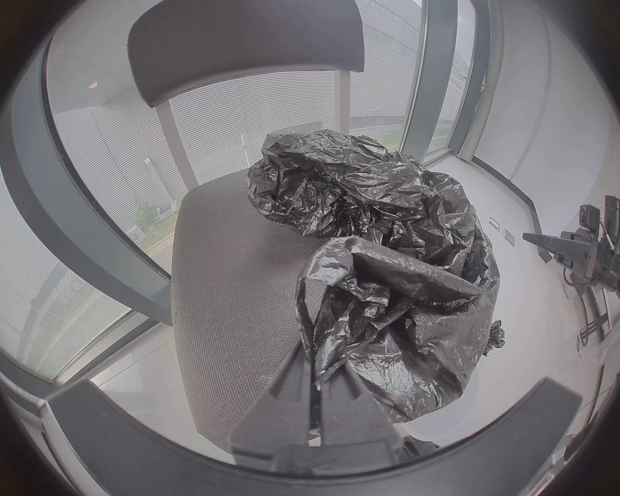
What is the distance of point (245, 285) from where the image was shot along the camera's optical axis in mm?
139

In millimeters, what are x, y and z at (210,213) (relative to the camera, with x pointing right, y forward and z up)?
(-136, 203, 47)

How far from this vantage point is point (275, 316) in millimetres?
122

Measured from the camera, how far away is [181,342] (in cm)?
10.9

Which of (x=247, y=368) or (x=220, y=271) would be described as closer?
(x=247, y=368)

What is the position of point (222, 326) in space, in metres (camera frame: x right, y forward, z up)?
(-0.072, 0.118, -0.062)

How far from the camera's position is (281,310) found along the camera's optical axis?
125mm

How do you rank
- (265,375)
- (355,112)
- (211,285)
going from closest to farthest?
(265,375)
(211,285)
(355,112)

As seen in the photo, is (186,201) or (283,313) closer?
(283,313)

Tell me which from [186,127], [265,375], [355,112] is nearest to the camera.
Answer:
[265,375]

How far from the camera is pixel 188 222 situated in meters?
0.20

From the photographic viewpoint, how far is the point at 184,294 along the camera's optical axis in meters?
0.14

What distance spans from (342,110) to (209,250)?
1.231 ft

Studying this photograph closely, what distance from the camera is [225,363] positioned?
0.10 metres

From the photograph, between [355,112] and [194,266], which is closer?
[194,266]

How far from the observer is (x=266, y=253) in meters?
0.16

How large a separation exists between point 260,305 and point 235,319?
0.02 m

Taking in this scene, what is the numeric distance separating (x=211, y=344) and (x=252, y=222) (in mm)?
131

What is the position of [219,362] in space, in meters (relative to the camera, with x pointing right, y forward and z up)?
(-0.069, 0.101, -0.085)

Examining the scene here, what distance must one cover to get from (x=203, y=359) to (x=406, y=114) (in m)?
1.26

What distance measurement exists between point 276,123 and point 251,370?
598 millimetres

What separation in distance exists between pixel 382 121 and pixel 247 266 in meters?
0.93

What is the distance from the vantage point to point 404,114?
72.3 centimetres
